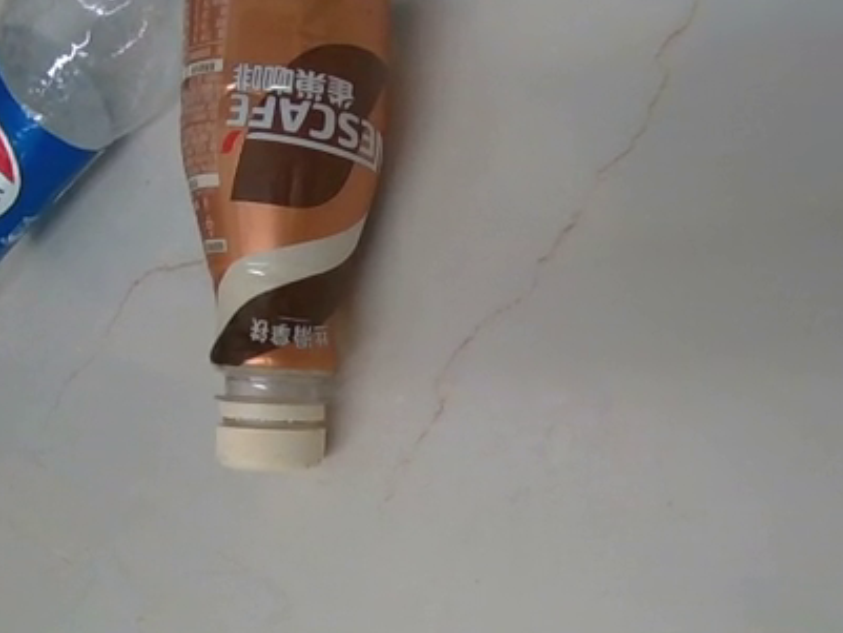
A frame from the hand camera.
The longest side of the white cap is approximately 3.1 centimeters.
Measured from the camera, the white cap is 23.7 centimeters away.
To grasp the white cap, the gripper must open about 2.0 centimeters.
